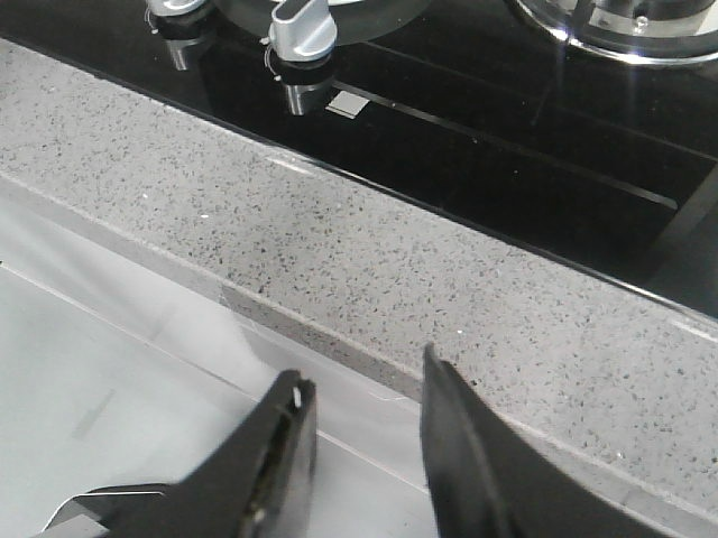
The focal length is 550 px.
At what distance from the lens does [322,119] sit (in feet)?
1.067

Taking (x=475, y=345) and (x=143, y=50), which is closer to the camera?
(x=475, y=345)

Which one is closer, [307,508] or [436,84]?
[307,508]

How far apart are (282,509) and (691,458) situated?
220 mm

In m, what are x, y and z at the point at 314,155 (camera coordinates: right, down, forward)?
(-0.023, -0.057, 0.313)

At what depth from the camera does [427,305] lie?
27.1 cm

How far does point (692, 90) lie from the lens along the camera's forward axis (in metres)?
0.328

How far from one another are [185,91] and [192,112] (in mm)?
16

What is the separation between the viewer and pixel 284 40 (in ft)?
1.053

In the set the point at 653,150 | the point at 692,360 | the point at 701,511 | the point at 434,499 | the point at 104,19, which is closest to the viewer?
the point at 434,499

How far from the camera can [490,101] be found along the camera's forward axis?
0.328m

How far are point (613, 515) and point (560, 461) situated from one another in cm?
19.7

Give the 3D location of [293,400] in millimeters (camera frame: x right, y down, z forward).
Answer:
(-11, 25, 96)

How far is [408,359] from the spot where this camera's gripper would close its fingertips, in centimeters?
14.4

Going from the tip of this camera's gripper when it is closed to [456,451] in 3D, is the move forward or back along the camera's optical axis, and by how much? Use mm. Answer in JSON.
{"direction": "back", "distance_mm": 33}

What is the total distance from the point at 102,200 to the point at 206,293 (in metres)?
0.080

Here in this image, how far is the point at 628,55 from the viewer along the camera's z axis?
33.8 cm

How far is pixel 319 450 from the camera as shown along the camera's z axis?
1.405 ft

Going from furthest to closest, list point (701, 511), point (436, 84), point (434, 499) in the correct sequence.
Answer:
point (436, 84), point (701, 511), point (434, 499)

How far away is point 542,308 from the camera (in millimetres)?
267

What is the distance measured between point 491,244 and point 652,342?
0.282 ft

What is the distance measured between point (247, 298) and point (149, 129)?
12.9 cm

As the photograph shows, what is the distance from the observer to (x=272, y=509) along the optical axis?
0.072m

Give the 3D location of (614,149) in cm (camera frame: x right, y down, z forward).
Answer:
(14.3, -5.9, 30.8)

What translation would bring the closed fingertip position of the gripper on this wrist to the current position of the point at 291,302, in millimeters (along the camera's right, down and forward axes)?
(-35, -9, 157)

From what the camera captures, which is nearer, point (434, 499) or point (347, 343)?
point (434, 499)

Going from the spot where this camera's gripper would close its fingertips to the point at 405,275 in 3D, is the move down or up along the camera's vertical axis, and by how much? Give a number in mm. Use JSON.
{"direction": "up", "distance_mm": 22}
